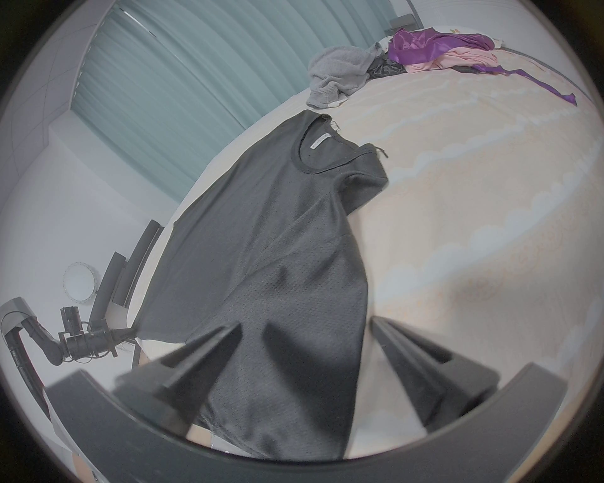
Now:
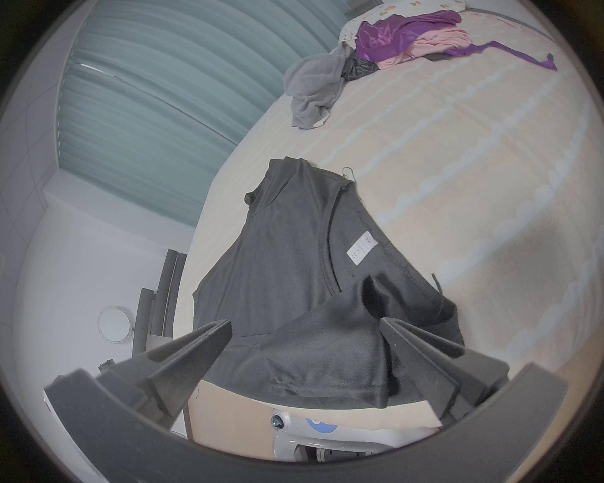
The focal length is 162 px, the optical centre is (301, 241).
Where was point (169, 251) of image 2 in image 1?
[151, 222]
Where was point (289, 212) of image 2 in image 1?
[281, 171]
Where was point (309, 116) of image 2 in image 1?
[327, 94]
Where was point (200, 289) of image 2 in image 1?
[165, 256]
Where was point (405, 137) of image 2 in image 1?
[427, 113]
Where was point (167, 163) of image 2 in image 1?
[172, 131]
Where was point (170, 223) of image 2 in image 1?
[160, 193]
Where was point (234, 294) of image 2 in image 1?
[194, 259]
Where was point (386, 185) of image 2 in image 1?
[404, 146]
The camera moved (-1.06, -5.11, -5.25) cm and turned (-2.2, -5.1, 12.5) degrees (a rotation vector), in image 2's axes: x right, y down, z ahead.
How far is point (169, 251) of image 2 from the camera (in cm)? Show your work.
Same point in image 1: (151, 222)
Lens distortion: too large to triangulate
Depth ≈ 194.5 cm
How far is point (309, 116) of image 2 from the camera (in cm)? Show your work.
Same point in image 1: (327, 94)
Lens distortion: too large to triangulate
Depth ≈ 29.7 cm
